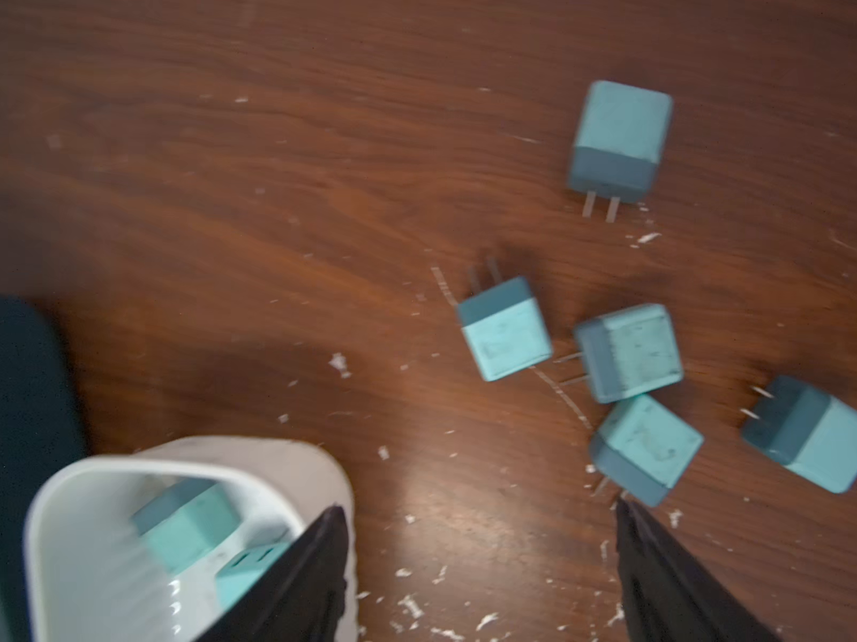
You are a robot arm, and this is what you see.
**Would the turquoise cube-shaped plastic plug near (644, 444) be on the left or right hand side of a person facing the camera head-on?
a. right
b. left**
b. left

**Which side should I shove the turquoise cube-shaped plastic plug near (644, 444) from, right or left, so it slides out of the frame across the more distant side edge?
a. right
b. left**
a. right

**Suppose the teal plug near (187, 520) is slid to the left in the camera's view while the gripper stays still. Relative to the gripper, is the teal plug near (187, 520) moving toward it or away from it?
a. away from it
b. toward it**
a. away from it

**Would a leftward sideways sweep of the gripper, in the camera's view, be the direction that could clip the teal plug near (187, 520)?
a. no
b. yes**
b. yes

